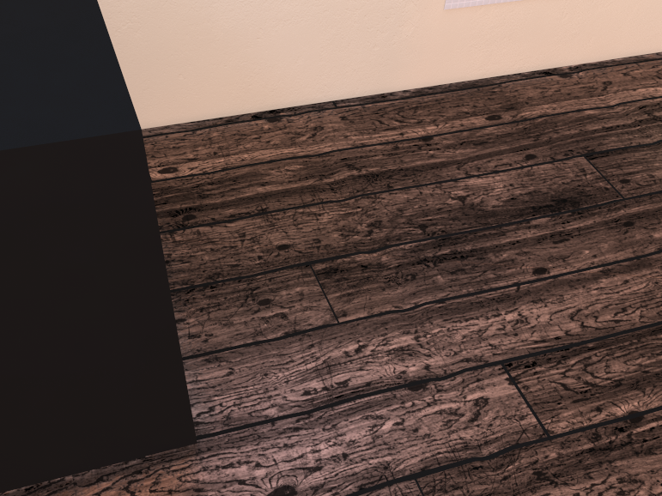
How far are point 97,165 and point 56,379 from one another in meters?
0.45

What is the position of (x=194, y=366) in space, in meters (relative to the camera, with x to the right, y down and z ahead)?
(-0.29, 0.25, 1.61)

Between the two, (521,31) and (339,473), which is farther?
(521,31)

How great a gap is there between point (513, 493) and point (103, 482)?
2.58 ft

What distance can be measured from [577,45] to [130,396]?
6.35ft

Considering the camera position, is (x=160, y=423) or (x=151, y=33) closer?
(x=160, y=423)

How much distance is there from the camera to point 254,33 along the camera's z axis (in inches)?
82.7

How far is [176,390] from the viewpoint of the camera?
1308mm

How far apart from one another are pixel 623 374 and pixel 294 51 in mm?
1235

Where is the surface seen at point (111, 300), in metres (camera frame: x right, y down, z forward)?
(-0.31, 0.07, 1.06)

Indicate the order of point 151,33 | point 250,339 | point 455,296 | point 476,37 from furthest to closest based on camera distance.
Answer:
1. point 476,37
2. point 151,33
3. point 455,296
4. point 250,339

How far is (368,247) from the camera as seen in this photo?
1903 mm

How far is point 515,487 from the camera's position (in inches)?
57.6

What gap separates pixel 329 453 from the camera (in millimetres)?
1490

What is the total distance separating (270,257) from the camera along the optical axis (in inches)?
73.1

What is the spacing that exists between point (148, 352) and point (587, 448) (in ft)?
2.99

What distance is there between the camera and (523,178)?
214cm

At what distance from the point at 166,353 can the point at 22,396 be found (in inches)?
9.0

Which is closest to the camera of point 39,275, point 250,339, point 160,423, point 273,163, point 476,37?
point 39,275

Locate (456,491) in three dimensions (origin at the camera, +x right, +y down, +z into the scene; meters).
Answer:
(0.24, 0.47, 1.45)

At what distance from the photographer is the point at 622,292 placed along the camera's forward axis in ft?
6.05

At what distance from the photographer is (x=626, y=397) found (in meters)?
1.62
